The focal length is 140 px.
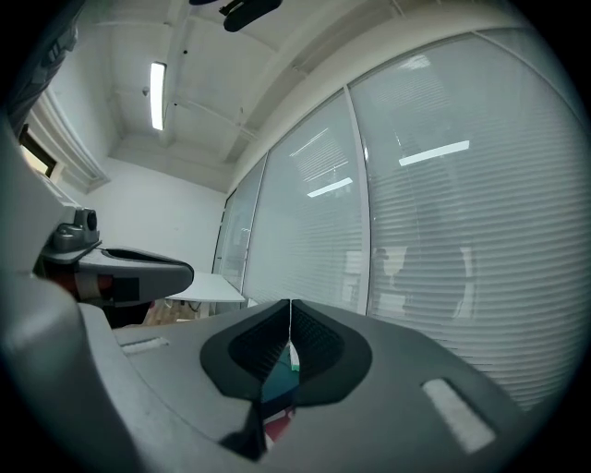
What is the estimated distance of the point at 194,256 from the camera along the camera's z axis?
7.432 ft

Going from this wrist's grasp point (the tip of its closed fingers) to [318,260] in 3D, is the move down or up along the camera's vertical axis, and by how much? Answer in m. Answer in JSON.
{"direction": "down", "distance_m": 0.064}

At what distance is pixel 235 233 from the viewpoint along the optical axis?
5.288 ft

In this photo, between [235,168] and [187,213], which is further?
[235,168]

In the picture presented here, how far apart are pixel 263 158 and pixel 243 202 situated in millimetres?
596

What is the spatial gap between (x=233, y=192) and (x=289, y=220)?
80.20 inches

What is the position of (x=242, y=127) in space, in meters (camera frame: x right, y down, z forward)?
(-0.870, -1.735, 1.871)

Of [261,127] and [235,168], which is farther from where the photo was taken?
[235,168]

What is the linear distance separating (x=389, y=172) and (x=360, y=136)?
0.272 m

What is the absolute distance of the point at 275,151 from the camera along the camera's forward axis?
1307 mm

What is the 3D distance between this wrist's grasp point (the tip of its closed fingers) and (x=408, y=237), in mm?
426

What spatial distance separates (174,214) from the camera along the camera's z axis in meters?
2.117

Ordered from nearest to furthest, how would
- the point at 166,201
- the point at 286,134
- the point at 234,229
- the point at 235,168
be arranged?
the point at 286,134 → the point at 234,229 → the point at 166,201 → the point at 235,168

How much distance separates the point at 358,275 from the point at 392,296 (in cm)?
13.1

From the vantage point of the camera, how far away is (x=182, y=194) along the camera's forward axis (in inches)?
87.39

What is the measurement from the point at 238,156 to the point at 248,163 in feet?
4.018

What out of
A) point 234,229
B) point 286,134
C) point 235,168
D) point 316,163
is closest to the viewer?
point 316,163

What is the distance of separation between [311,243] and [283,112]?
5.851 ft

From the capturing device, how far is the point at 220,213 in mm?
2639

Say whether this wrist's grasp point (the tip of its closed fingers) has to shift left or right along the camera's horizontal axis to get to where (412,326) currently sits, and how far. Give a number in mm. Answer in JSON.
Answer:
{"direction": "right", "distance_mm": 333}

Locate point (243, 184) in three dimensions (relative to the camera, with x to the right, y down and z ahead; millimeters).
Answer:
(-774, -726, 1927)

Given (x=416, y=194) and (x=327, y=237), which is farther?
(x=327, y=237)

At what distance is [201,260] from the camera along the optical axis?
233.2 centimetres

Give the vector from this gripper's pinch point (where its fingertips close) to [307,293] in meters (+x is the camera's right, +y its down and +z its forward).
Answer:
(0.058, 0.221, 0.502)

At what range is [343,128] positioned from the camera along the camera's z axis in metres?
0.653

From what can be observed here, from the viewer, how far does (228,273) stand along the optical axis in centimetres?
151.7

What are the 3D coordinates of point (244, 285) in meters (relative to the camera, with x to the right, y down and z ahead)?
(-0.445, 0.453, 1.122)
